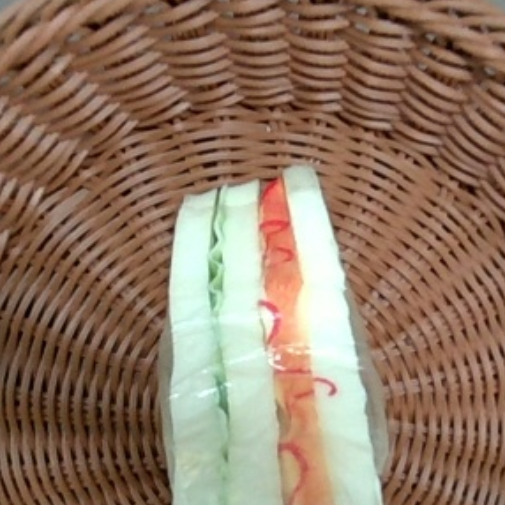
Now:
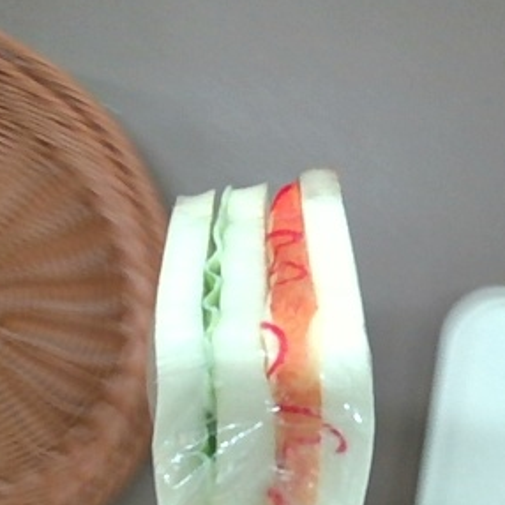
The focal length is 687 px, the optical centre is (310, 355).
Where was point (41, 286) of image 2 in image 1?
[428, 451]
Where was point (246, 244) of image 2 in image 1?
moved
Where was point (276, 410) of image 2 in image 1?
moved
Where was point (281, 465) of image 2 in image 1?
moved
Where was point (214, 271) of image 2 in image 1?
moved
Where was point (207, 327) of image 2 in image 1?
moved
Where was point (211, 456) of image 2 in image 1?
moved
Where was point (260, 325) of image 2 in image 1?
moved
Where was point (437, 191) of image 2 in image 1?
out of view
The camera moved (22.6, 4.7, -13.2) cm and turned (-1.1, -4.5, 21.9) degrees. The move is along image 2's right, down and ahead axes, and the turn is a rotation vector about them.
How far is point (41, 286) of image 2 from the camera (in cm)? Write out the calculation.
Same point in image 1: (428, 451)
Lens distortion: small
Without the rotation = (428, 451) rotated by (1.1, 4.5, -21.9) degrees = (508, 378)
Disparity in x = 508 − 41 = 467 px
Pixels from centre = 508 − 310 = 198 px
Depth = (focal length × move right − pixels from centre × move ahead) ÷ disparity = (687 × 22.6 − 198 × (-13.2)) ÷ 467 = (15526.2 − (-2613.6)) ÷ 467 = 18139.8 ÷ 467 = 38.8 cm
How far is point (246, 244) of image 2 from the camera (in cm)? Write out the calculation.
Same point in image 1: it moved, so can't triangulate
Estimated depth ≈ 17.3 cm
